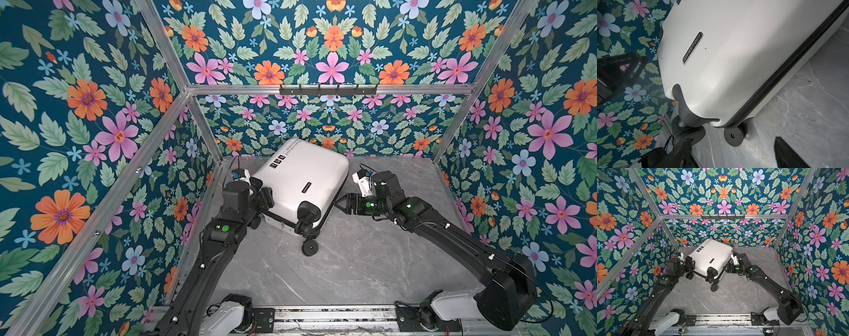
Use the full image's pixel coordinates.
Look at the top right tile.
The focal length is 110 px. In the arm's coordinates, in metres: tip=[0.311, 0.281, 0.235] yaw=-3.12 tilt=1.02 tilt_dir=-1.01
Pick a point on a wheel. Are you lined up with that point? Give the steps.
Wheel: pixel (732, 136)
Spot straight below the gripper: (790, 130)
Error right in the image ≈ -0.138 m
Error up in the image ≈ -0.016 m
Image right, in the arm's axes = (cos(yaw), sin(yaw)) = (cos(-3.12), sin(-3.12)) = (-1.000, -0.022)
Image up, in the arm's axes = (-sin(yaw), cos(yaw)) = (0.022, -1.000)
Move = error right × image right + error up × image up = -0.138 × (-1.000, -0.022) + (-0.016) × (0.022, -1.000) = (0.138, 0.019) m
Target = tip + move = (0.311, 0.281) + (0.138, 0.019) = (0.449, 0.300) m
Distance to move = √(0.138² + 0.019²) = 0.139 m
Lined up (within 0.02 m)? 0.139 ≥ 0.02, so no
